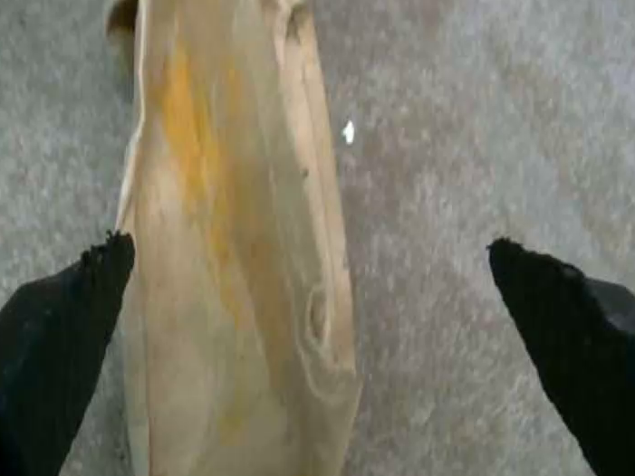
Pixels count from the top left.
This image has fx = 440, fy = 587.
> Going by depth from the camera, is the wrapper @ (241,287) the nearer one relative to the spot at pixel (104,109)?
yes
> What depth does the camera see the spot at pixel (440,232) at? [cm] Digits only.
22.8
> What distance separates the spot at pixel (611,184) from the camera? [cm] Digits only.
29.3
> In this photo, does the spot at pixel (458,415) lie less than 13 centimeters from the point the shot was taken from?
no
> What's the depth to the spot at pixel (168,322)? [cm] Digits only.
14.7
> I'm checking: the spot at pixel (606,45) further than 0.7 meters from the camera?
no
